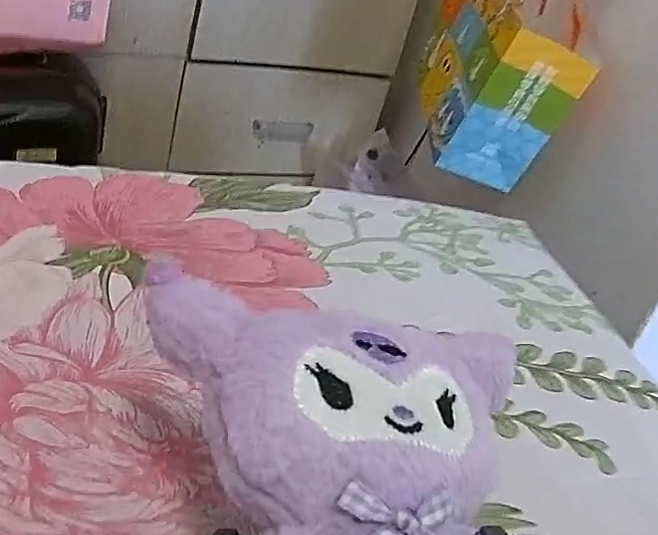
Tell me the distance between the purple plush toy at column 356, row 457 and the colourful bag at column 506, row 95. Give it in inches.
About 27.2 in.
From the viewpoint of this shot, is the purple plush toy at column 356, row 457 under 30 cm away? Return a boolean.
True
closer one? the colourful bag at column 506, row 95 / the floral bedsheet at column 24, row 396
The floral bedsheet.
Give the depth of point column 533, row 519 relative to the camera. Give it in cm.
About 25.2 cm.
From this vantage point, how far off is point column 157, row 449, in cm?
About 23.7 cm.
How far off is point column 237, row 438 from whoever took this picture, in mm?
About 154 mm.
